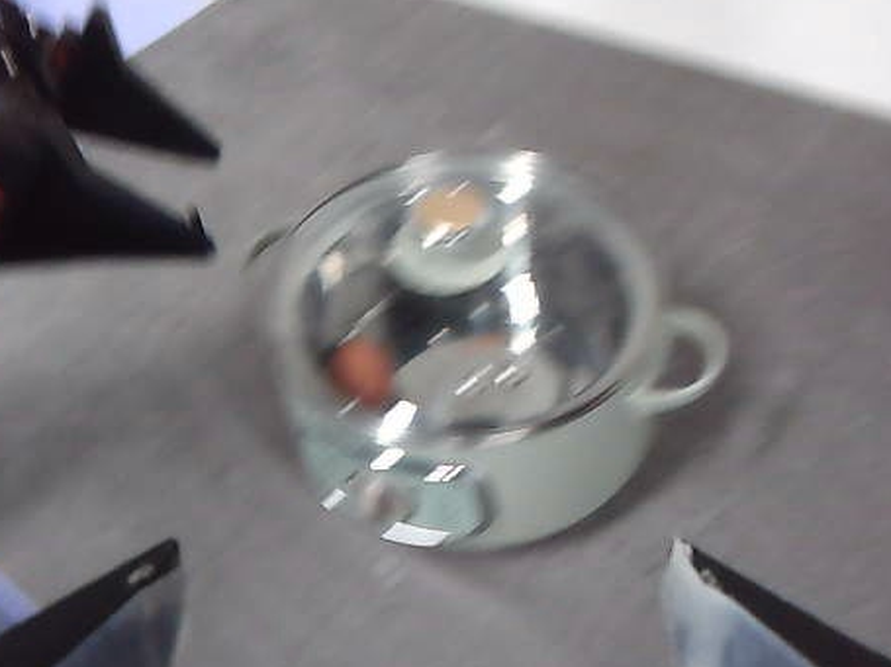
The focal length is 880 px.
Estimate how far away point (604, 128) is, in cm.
82.1
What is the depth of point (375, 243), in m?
0.592
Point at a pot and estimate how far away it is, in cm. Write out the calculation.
Location: (470, 386)
Edge pixels: (396, 164), (576, 523)
Size in the image = √((576 - 396)² + (523 - 164)²) = 402 px
Physical size ≈ 25.9 cm
Depth = focal length × physical size / size in the image = 880 × 25.9 / 402 = 56.7 cm
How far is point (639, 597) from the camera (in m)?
0.537
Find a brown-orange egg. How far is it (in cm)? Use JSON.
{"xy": [359, 372], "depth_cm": 61.0}
